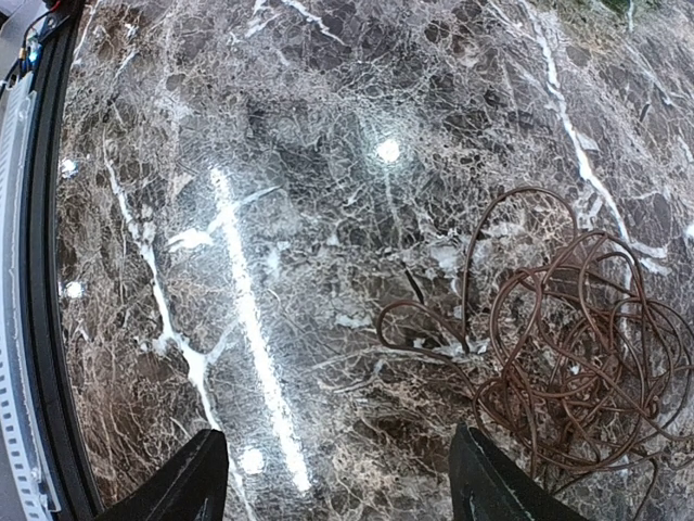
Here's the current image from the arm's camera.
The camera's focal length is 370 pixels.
Of pixel (594, 213) and pixel (435, 65), is the latter farther from the camera? Answer: Yes.
Farther one, pixel (578, 459) or pixel (118, 292)? Answer in a sentence. Answer: It would be pixel (118, 292).
Let me know the depth of pixel (614, 55). Answer in a sentence. Answer: It's 6.0in away.
depth of pixel (429, 267)
Answer in a sentence. Answer: That's 6.2in.
Between pixel (435, 65) and pixel (594, 213), how far is it? Tell me briefly. Answer: roughly 4.4in
